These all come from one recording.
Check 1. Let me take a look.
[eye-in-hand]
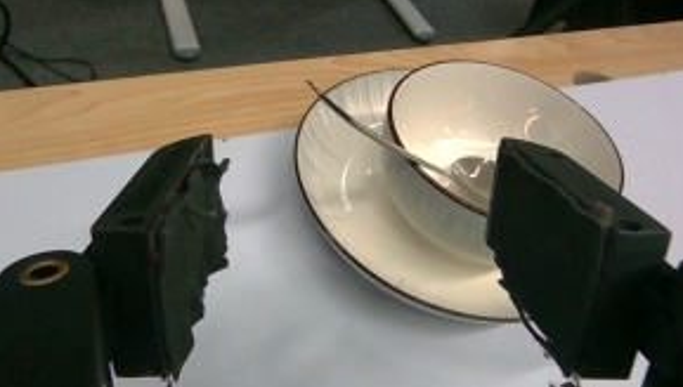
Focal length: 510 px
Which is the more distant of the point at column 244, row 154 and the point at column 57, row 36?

point at column 57, row 36

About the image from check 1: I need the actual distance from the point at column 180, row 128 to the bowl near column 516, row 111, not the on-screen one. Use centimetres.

21.0

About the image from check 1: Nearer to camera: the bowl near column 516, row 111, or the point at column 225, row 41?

bowl near column 516, row 111

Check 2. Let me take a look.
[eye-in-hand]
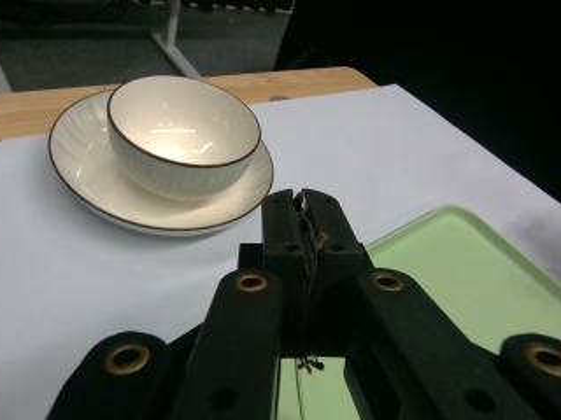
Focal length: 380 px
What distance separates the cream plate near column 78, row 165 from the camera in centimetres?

28.8

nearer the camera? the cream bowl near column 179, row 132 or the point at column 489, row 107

cream bowl near column 179, row 132

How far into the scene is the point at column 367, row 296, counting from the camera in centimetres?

7.1

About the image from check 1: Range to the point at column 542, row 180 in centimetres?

8.9

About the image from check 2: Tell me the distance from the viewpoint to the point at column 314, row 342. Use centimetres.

8.7

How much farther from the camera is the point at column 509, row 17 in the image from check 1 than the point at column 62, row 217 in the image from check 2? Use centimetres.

152.5

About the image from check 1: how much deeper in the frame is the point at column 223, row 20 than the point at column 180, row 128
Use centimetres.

114.4

